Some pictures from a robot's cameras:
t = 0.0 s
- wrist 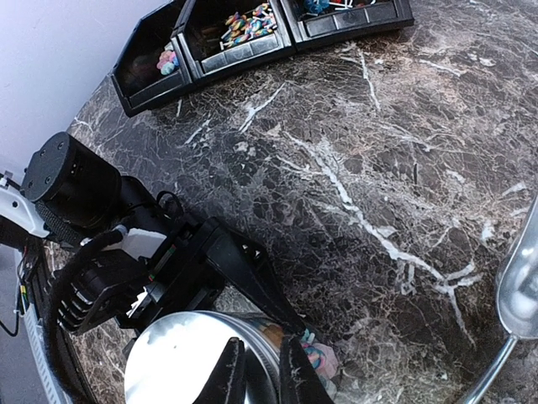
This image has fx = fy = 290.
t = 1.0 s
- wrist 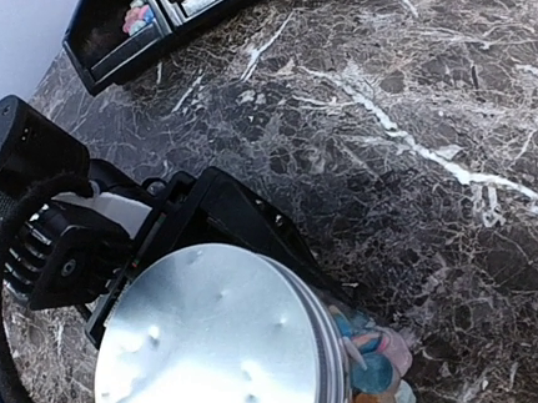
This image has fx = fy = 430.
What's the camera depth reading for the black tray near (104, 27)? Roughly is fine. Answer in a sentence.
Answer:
From the look of it, the black tray near (104, 27) is 17 inches from the camera.
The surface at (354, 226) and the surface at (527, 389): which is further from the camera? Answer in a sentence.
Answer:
Of the pair the surface at (354, 226) and the surface at (527, 389), the one farther out is the surface at (354, 226).
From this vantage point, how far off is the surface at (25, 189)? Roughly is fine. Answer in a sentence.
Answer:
The distance from the camera to the surface at (25, 189) is 8 inches.
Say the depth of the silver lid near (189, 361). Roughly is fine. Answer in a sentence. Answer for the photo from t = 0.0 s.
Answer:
Seen from the camera, the silver lid near (189, 361) lies at a depth of 4 inches.
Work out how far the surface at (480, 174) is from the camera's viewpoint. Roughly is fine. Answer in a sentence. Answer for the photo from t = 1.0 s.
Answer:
The z-distance from the camera to the surface at (480, 174) is 8 inches.
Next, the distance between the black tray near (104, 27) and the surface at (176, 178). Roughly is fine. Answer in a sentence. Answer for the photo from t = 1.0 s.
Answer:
The estimated distance from the surface at (176, 178) to the black tray near (104, 27) is 13 inches.
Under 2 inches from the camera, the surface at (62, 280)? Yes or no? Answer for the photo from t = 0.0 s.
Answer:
no
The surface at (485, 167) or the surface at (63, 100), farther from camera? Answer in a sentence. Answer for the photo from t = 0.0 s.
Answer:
Between the surface at (485, 167) and the surface at (63, 100), the one lying at greater depth is the surface at (63, 100).
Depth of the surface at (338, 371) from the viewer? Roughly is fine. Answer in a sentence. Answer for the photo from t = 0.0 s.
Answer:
Looking through the camera, the surface at (338, 371) is about 7 inches away.
